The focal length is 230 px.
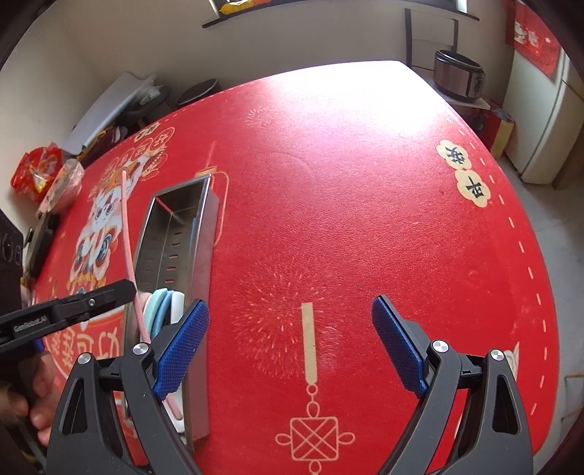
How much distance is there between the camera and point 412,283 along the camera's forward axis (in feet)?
0.57

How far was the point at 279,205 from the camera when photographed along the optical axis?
0.804 feet

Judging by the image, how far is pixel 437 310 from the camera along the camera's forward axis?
157 mm

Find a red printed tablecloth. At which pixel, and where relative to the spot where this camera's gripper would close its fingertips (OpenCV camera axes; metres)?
[365, 201], offset (0.079, -0.079, 0.092)

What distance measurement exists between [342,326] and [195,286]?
0.436ft

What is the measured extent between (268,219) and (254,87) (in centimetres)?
37.7

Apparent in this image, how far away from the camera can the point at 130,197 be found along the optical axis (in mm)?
346

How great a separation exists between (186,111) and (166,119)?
0.07m

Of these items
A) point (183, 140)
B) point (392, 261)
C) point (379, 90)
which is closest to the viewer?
point (392, 261)

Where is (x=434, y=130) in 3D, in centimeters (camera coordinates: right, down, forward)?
(21.1, -16.1, 24.5)

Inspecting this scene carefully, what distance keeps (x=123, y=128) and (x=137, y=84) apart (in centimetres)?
34.1

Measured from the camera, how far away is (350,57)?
2.854ft

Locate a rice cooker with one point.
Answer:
[458,75]

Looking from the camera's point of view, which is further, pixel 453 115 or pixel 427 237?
pixel 453 115

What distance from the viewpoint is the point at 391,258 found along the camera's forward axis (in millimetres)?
189

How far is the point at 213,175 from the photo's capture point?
299 millimetres

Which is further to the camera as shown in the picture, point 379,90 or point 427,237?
point 379,90

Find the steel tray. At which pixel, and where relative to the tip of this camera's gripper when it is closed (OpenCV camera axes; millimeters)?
(203, 249), offset (-86, -30, 86)

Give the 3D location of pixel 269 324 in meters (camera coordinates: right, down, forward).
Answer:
(-0.016, 0.072, 0.189)

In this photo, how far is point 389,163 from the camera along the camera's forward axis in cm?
23.7
